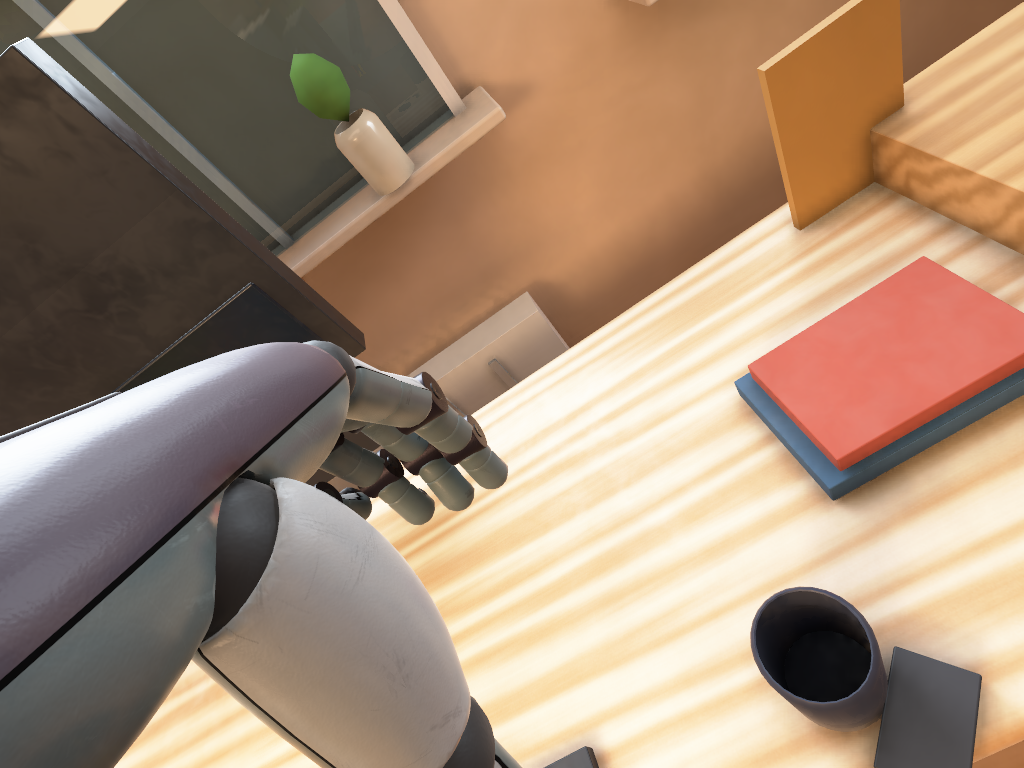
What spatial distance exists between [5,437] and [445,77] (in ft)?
4.079

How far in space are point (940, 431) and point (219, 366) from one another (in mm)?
679

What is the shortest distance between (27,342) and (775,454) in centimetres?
88.8

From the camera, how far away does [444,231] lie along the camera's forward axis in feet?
4.756

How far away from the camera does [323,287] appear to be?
1.457 m

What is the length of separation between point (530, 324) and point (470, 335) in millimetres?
181

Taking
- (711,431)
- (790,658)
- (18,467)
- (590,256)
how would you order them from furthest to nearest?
(590,256) > (711,431) > (790,658) > (18,467)

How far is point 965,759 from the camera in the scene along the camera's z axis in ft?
1.410

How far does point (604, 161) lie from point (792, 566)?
1.157 metres

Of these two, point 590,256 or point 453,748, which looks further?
point 590,256

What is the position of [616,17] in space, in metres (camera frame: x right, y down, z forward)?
(0.233, -0.817, 1.238)

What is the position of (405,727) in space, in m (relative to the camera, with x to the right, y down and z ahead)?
(-0.016, 0.052, 0.084)

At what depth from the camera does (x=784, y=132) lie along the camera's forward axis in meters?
0.719

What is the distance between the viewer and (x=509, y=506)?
828mm

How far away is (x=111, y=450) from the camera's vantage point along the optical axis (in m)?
0.067

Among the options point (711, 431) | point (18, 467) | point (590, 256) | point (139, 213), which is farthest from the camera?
point (590, 256)

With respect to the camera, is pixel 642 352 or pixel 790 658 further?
pixel 642 352

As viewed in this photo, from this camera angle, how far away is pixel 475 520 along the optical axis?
2.778 feet

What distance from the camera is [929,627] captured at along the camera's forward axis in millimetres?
504

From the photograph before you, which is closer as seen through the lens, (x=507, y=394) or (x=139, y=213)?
(x=139, y=213)

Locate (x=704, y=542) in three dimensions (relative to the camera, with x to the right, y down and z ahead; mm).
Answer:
(225, 185, 650)

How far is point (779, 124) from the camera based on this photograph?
0.710 m

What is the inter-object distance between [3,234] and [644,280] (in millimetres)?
1504
